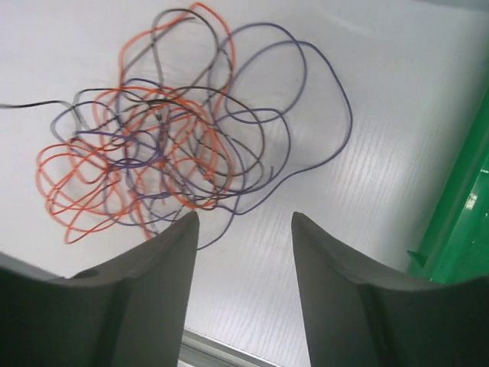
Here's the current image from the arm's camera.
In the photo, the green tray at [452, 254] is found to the right of the gripper.
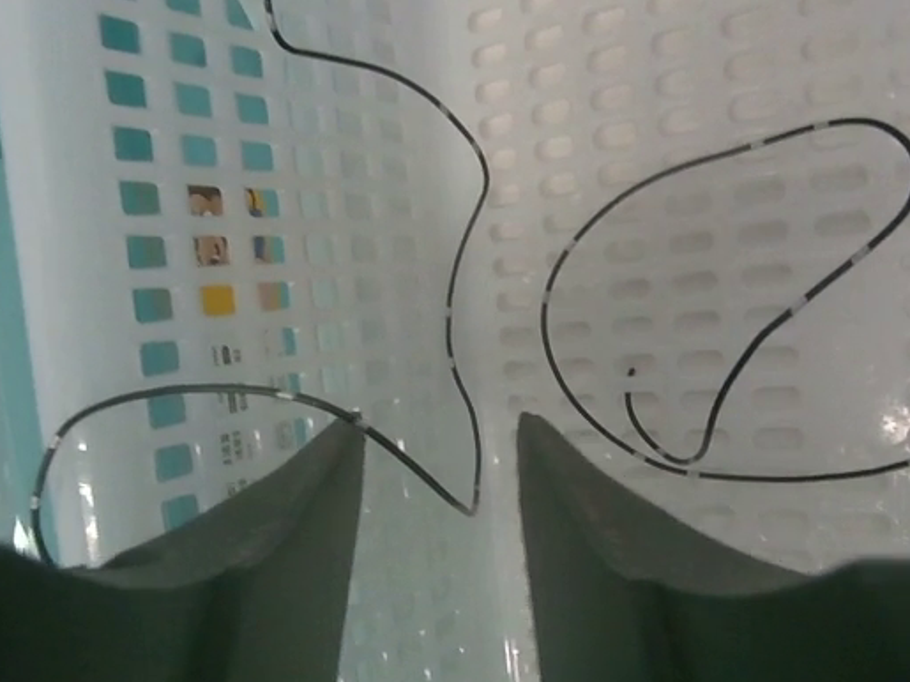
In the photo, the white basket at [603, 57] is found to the right of the gripper.
